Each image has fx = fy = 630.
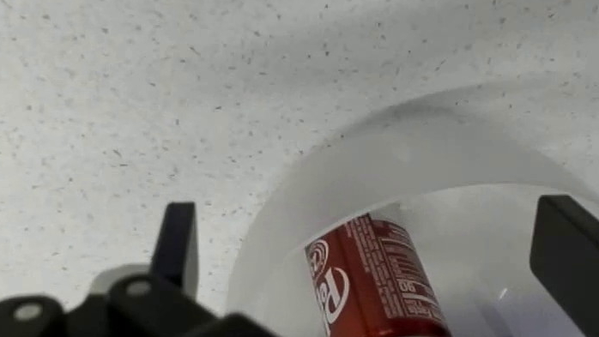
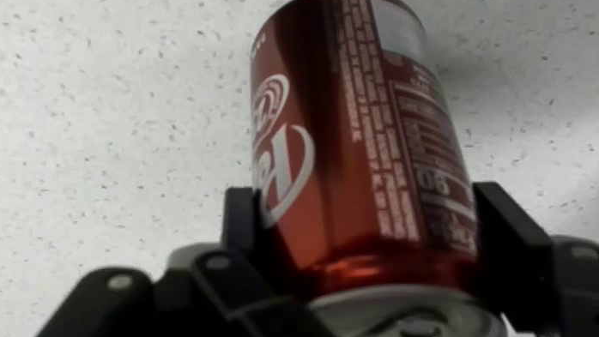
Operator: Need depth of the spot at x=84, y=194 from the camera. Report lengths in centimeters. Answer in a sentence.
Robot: The range from the camera to the spot at x=84, y=194 is 30.1 cm.
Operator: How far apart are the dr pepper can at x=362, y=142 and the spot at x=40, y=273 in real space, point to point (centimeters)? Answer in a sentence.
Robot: The direct distance between the dr pepper can at x=362, y=142 and the spot at x=40, y=273 works out to 26.4 cm.
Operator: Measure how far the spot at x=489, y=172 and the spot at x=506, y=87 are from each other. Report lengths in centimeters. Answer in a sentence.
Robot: The straight-line distance between the spot at x=489, y=172 and the spot at x=506, y=87 is 5.2 cm.
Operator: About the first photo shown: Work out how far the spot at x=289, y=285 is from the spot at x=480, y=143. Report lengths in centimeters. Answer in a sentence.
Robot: Going straight from the spot at x=289, y=285 to the spot at x=480, y=143 covers 15.4 cm.
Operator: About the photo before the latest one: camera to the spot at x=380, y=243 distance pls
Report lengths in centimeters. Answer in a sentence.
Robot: From where the picture was taken, the spot at x=380, y=243 is about 31.9 cm away.
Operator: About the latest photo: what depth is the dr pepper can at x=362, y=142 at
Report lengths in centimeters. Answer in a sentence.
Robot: Judging by eye, the dr pepper can at x=362, y=142 is 14.8 cm from the camera.
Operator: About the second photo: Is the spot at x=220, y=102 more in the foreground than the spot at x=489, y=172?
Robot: Yes.
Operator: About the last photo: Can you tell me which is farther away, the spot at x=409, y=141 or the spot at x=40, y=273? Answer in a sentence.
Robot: Between the spot at x=409, y=141 and the spot at x=40, y=273, the more distant from the lens is the spot at x=40, y=273.
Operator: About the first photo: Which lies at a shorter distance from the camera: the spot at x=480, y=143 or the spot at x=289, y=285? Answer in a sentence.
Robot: Of the spot at x=480, y=143 and the spot at x=289, y=285, the one in front from the camera's view is the spot at x=480, y=143.
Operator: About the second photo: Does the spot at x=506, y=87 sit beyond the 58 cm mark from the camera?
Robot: No.
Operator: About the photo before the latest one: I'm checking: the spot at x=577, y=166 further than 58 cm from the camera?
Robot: No.
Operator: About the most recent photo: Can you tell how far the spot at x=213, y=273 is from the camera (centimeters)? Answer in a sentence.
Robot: Judging by eye, the spot at x=213, y=273 is 11.9 cm from the camera.
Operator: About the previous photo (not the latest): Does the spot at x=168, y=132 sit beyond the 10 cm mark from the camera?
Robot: Yes.
